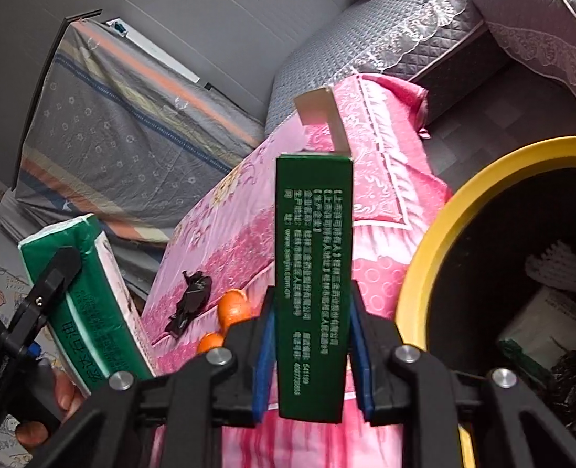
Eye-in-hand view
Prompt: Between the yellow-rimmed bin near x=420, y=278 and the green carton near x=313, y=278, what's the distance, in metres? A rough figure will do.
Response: Somewhere around 0.20 metres.

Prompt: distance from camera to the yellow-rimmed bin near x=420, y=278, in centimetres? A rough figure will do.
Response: Around 27 centimetres.

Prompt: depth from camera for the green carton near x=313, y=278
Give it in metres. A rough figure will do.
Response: Roughly 0.10 metres.

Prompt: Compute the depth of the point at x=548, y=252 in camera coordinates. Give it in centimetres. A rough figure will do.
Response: The depth is 26 centimetres.

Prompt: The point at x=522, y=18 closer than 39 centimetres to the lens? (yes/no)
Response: No

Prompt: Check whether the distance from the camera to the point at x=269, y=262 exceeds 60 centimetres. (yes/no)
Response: No

